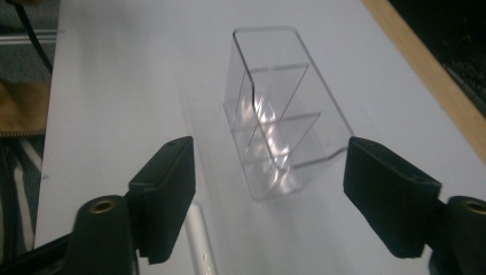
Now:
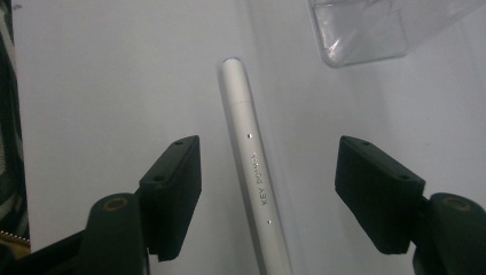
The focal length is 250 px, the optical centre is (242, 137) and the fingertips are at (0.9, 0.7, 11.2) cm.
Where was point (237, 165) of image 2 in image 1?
out of view
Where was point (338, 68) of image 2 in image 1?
[261, 201]
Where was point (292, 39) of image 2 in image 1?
[230, 185]
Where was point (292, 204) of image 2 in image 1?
out of view
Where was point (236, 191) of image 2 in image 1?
out of view
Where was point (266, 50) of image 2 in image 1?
[214, 194]
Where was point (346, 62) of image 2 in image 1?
[266, 197]
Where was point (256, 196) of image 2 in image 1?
out of view
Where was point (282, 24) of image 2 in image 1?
[223, 176]
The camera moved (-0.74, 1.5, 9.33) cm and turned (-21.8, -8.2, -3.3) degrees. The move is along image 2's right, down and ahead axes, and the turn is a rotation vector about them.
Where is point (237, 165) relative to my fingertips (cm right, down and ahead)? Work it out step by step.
Same point in image 1: out of view, so can't triangulate
Depth: about 15.0 cm
Right of the camera = (x - centre x) * depth / focal length = (237 - 242) * 15.0 / 250 = -0.3 cm
Down from the camera = (y - centre y) * depth / focal length = (165 - 137) * 15.0 / 250 = 1.7 cm
Offset = (right, down, depth) - fingertips = (-0.3, 1.7, 15.0) - (0.9, 0.7, 11.2) = (-1.2, 1.0, 3.8) cm
Would the fingertips close on that exact spot? no
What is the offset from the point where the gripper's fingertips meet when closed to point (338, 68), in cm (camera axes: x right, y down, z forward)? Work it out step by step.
Same point in image 1: (261, 201)
Lens distortion: small
With the camera's turn undone = (261, 201) rotated by (21.8, 8.2, 3.3) degrees = (296, 107)
Parallax in x = 296 - 338 = -42 px
Pixels from centre = 296 - 242 = 54 px
Depth = (focal length * move right - pixels from centre * move ahead) / parallax = (250 * (-0.74) - 54 * 9.33) / (-42) = (-185 - 503.82) / (-42) = -688.82 / (-42) = 16.4 cm
Right of the camera = (x - centre x) * depth / focal length = (338 - 242) * 16.4 / 250 = 6.3 cm
Down from the camera = (y - centre y) * depth / focal length = (68 - 137) * 16.4 / 250 = -4.5 cm
Offset = (right, down, depth) - fingertips = (6.3, -4.5, 16.4) - (0.9, 0.7, 11.2) = (5.4, -5.2, 5.2) cm
Would the fingertips close on that exact spot? no
